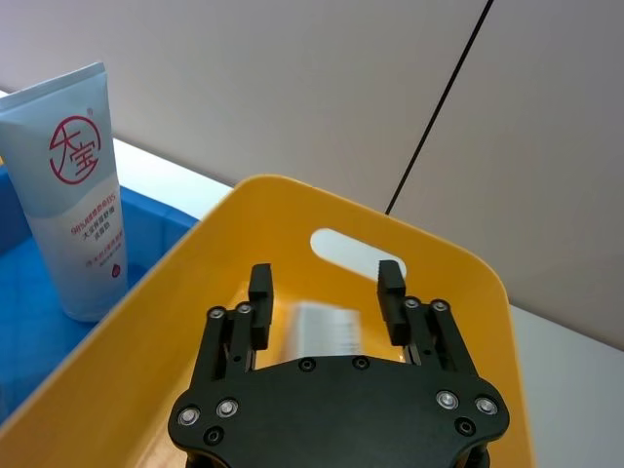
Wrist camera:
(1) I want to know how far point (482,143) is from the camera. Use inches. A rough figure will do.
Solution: 15 in
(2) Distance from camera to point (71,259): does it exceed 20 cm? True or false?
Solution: True
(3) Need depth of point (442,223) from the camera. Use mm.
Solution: 431 mm
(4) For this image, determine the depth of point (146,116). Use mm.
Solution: 464 mm
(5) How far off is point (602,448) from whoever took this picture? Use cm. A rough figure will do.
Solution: 33 cm
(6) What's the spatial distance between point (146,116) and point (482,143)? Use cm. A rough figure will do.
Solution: 38 cm
